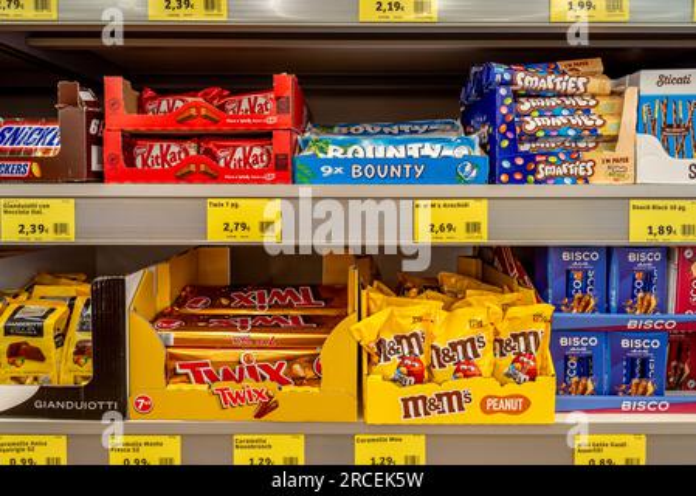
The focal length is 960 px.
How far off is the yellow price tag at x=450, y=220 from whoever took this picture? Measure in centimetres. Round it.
92 centimetres.
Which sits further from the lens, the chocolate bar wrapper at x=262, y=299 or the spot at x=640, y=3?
The chocolate bar wrapper at x=262, y=299.
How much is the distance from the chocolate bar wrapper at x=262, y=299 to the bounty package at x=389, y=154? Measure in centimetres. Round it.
25 centimetres.
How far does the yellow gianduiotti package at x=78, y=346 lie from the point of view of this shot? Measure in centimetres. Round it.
99 centimetres.
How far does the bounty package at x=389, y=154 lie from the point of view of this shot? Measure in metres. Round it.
0.94 metres.
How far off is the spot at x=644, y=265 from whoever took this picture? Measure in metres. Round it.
0.98 metres.
